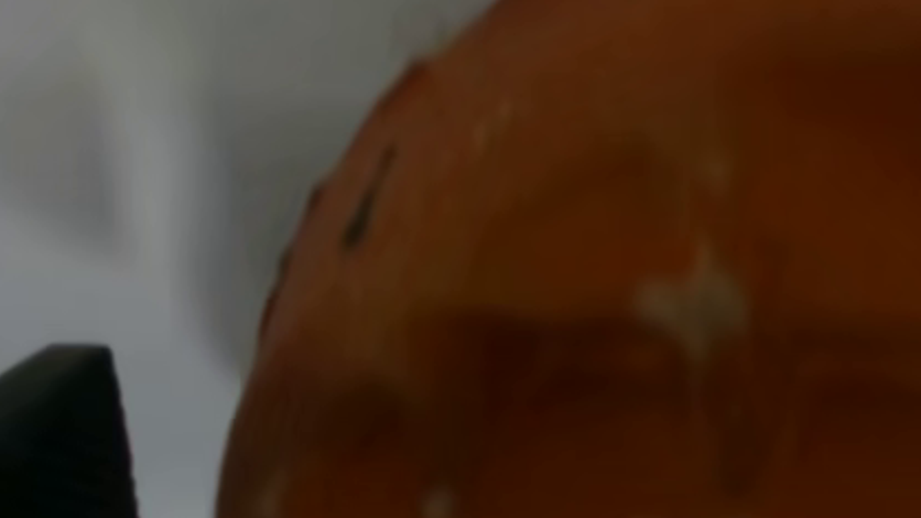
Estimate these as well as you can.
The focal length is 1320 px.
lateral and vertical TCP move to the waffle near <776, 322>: 0.4 centimeters right and 2.4 centimeters up.
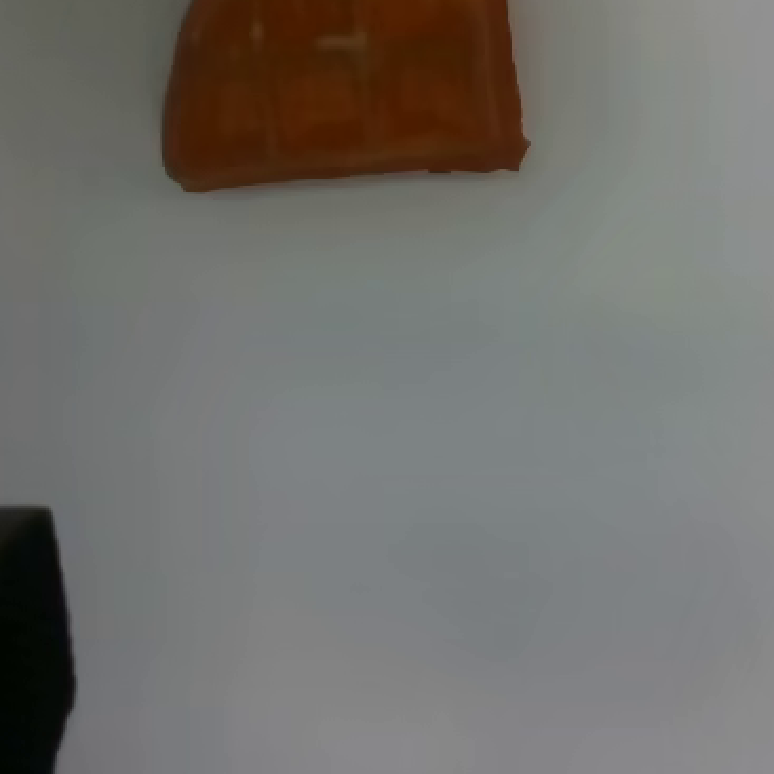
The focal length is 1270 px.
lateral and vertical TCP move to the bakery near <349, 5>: 4.1 centimeters left and 2.1 centimeters up.
